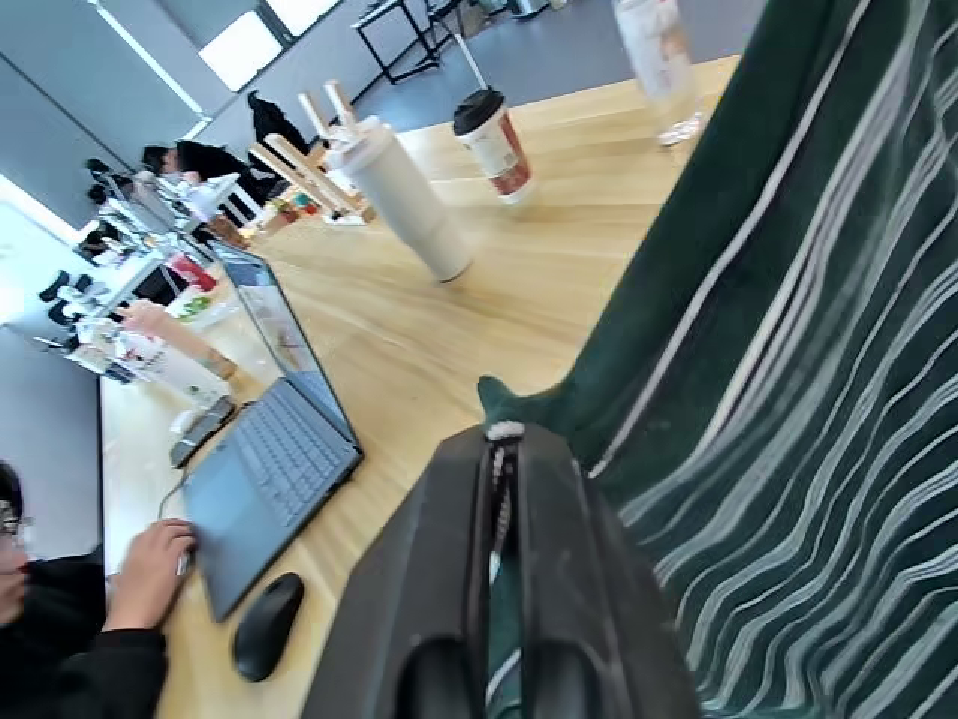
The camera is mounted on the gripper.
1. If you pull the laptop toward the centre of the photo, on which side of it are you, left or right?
right
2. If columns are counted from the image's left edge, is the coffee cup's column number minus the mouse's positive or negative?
positive
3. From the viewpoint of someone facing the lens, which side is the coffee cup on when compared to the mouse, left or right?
left
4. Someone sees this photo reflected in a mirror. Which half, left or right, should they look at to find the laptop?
right
